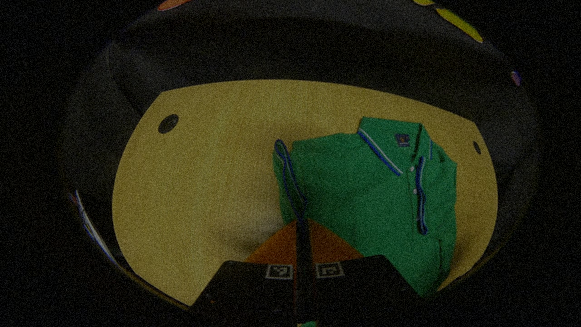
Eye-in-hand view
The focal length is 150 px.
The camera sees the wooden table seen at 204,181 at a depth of 0.180 m.
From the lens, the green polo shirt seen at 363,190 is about 0.168 m away.
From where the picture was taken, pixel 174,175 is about 0.182 m away.
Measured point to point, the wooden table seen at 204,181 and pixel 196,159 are 0.046 m apart.
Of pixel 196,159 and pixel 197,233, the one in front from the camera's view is pixel 197,233.
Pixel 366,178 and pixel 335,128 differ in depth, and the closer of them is pixel 366,178.
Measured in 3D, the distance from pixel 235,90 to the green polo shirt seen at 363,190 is 0.299 m.
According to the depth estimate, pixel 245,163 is 0.190 m from the camera.
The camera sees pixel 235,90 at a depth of 0.238 m.
